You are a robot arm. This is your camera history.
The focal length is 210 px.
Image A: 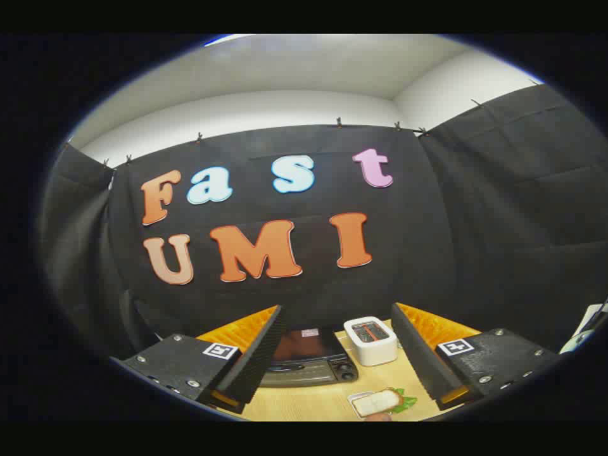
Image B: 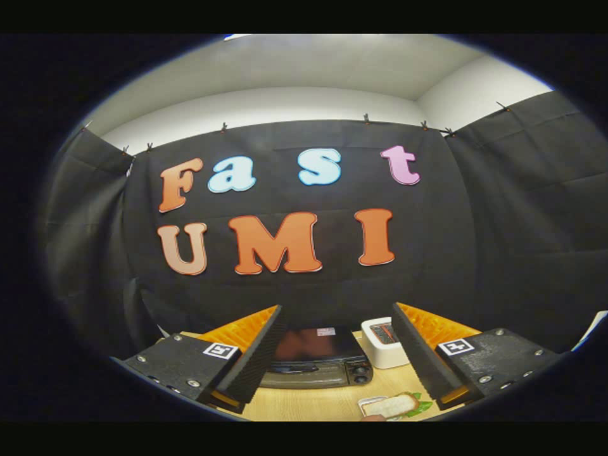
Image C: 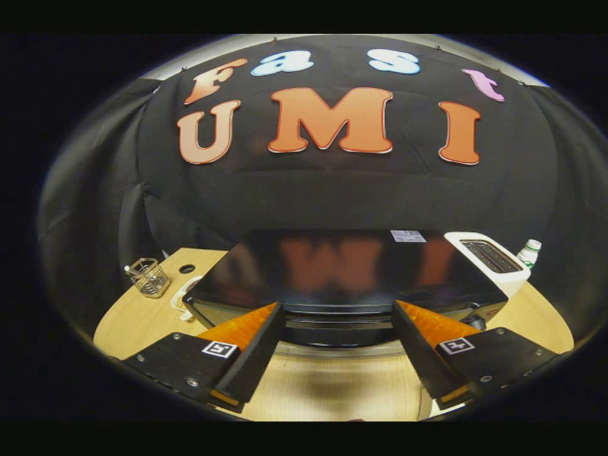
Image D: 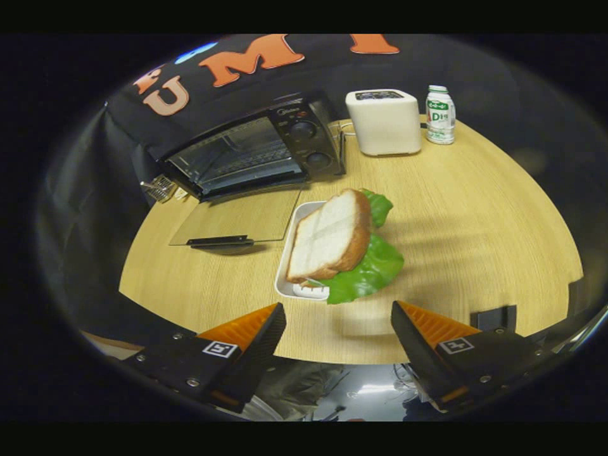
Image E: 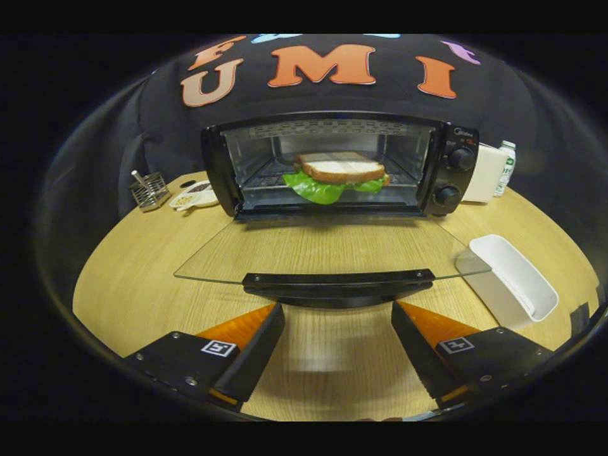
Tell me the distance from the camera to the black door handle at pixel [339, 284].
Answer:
16.7 cm.
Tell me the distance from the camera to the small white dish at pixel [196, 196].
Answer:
47.5 cm.
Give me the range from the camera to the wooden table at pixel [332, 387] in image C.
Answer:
21.6 cm.
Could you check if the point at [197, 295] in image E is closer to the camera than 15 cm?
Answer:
No.
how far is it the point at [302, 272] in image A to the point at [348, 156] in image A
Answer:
66.4 cm.
